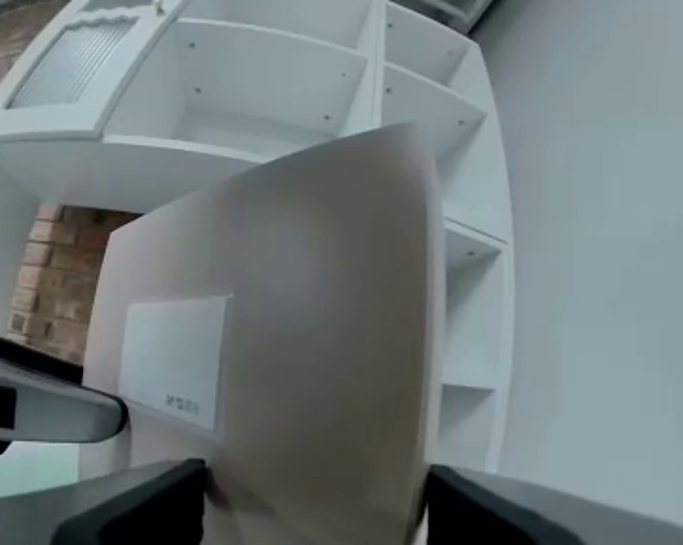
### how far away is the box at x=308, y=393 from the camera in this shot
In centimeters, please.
7.7 cm

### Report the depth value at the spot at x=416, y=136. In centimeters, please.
9.0 cm

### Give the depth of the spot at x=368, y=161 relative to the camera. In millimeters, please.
92 mm

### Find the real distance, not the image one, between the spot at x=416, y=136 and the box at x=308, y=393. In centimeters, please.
8.7 cm

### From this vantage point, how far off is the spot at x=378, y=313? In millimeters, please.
78 mm

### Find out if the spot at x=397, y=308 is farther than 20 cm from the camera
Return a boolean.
false

